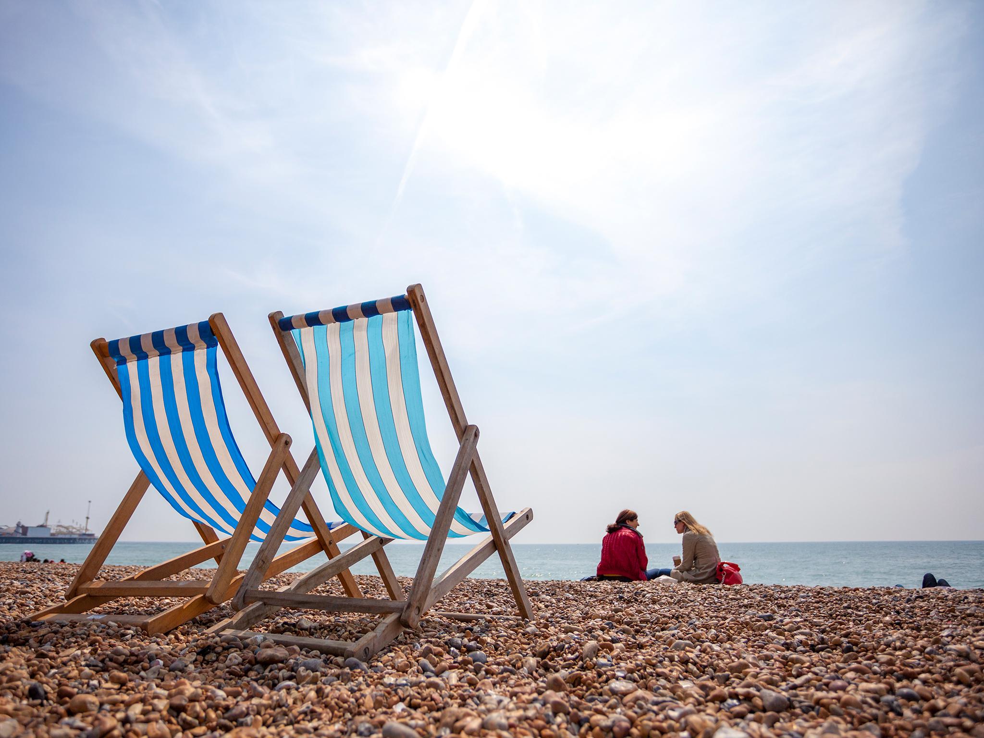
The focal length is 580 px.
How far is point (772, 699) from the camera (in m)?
1.88
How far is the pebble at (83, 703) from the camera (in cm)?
179.2
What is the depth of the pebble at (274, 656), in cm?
240.4
